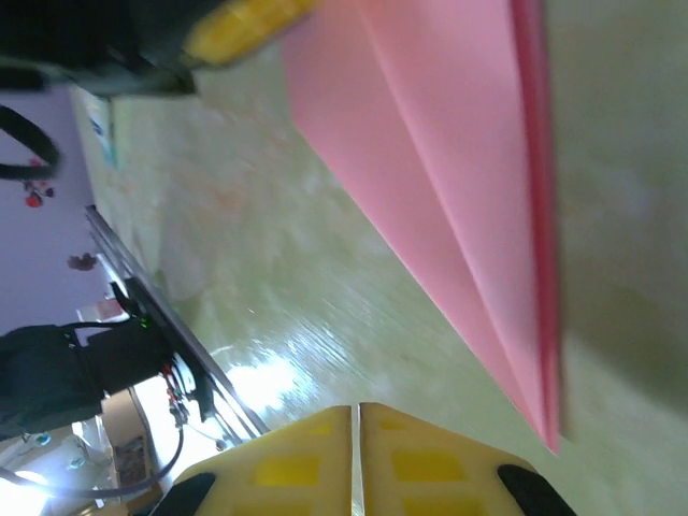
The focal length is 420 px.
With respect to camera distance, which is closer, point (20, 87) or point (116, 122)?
point (20, 87)

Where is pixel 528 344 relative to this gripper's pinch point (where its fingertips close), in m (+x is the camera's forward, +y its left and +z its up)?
(0.017, -0.046, 0.014)

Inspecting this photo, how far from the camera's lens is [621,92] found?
0.08 m

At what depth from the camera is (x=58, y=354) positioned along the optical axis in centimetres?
36.0

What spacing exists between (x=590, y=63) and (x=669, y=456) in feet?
0.28

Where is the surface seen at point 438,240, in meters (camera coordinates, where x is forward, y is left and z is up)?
(0.124, -0.027, 0.005)

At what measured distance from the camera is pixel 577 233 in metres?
0.09

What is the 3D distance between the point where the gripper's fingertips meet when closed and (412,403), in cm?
6.7

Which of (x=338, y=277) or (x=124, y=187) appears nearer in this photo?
(x=338, y=277)

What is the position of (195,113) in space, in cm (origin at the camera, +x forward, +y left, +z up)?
(23.1, 8.4, 8.1)

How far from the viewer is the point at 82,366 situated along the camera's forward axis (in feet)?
1.21

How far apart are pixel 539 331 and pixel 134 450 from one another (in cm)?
85.5

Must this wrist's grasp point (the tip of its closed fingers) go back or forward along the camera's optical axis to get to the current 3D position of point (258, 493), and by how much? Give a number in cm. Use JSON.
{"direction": "back", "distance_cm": 3.4}

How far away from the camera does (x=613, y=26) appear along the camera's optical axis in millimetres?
77

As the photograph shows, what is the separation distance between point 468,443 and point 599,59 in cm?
7.6

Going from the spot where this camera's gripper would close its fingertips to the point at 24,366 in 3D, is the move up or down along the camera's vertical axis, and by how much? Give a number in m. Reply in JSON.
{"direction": "down", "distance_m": 0.052}

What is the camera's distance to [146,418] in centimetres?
71.9

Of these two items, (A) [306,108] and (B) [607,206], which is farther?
(A) [306,108]

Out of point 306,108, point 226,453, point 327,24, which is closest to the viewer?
point 226,453

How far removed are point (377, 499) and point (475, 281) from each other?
7.3cm

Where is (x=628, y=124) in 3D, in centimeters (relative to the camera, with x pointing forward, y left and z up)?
(8.0, -5.4, 2.6)

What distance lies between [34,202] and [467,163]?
0.66 metres

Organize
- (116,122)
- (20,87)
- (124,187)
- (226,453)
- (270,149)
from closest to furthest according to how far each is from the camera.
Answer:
(226,453) → (20,87) → (270,149) → (116,122) → (124,187)

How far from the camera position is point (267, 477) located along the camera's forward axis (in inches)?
2.78

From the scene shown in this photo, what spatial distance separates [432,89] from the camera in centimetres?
11.1

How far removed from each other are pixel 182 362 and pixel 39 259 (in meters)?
0.39

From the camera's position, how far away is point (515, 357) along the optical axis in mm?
114
